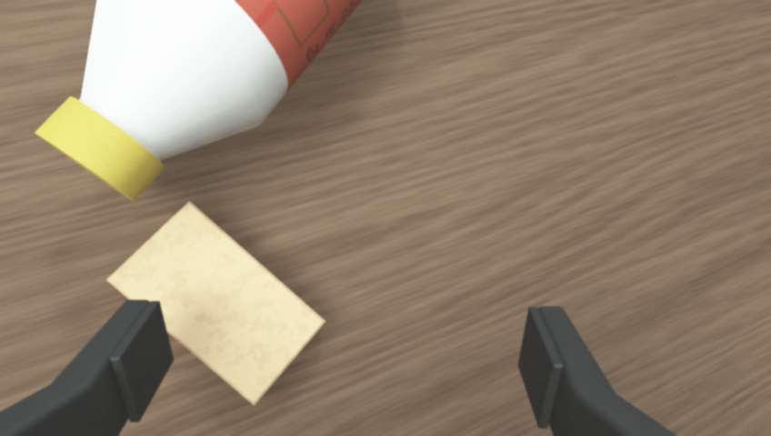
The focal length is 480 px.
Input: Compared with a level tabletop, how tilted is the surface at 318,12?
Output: 59°
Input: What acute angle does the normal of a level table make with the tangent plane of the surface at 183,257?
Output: 90°
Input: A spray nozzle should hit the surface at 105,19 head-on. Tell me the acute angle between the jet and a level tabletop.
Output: 42°
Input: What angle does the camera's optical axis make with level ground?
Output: 73°
